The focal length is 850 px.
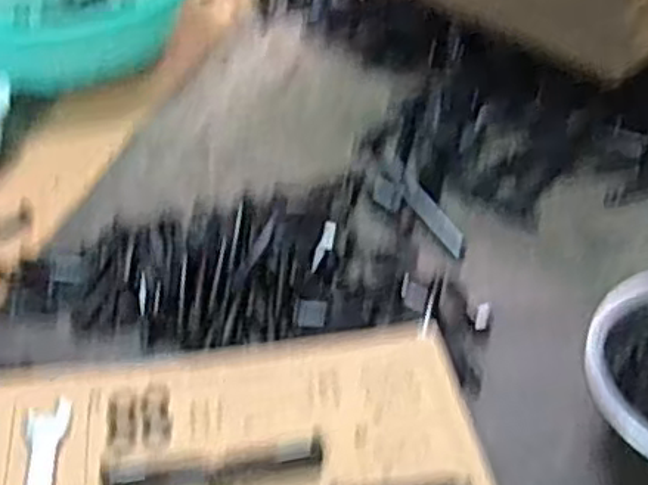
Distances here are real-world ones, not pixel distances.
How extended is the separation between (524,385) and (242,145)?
386 mm

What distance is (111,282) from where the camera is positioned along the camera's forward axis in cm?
65.0

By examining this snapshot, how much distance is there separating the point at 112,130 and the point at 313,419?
0.43m

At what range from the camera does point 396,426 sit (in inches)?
20.91

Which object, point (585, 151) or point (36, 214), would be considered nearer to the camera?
point (36, 214)

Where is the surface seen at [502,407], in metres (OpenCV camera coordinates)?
(0.122, 0.114, 0.580)

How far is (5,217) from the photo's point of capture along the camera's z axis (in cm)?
73.6

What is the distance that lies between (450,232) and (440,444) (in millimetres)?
238

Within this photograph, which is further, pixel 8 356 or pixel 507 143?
pixel 507 143

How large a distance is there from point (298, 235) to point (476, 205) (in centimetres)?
18.7

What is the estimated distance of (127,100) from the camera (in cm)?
88.8

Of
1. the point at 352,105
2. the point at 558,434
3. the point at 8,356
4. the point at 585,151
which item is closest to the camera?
the point at 558,434

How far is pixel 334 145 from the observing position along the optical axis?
2.760 ft

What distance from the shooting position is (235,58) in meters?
0.98

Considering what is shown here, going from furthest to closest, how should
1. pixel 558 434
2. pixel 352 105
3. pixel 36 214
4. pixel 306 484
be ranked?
pixel 352 105 → pixel 36 214 → pixel 558 434 → pixel 306 484

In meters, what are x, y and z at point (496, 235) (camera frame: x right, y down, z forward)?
(0.147, -0.006, 0.725)

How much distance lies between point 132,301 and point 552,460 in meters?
0.32

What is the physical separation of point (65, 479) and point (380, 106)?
0.53 m

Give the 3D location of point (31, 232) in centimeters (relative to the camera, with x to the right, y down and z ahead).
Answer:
(-25.1, -0.9, 72.3)

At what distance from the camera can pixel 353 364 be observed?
0.57m

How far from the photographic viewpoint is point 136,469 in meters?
0.50

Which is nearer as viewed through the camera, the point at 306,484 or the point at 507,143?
the point at 306,484

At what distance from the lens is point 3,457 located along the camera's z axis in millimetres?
510
